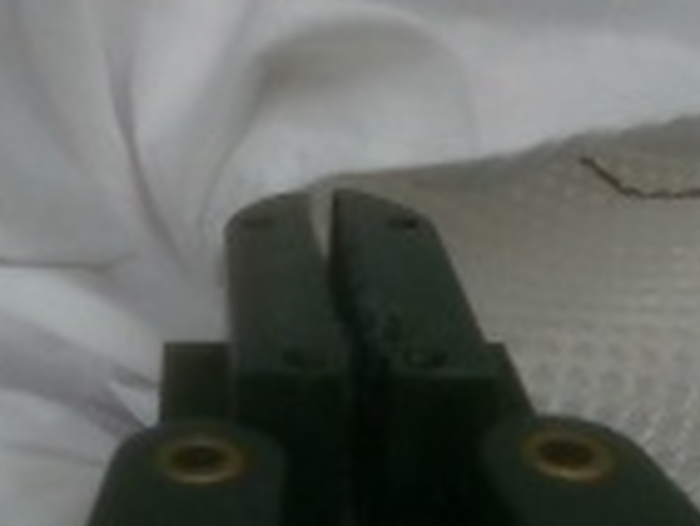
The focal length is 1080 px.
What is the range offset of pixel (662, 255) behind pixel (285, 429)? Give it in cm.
roughly 16.3 cm
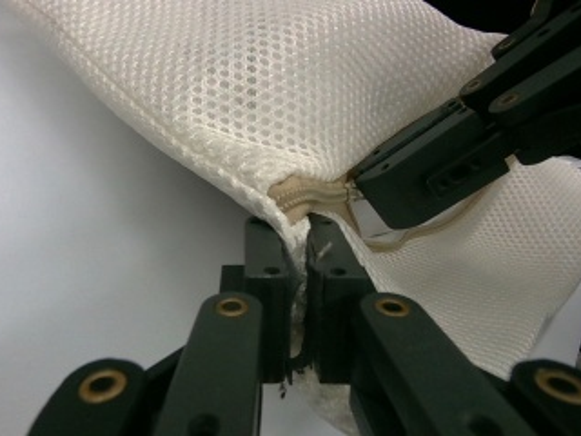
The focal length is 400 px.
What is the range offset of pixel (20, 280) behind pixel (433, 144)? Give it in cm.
roughly 3.6 cm
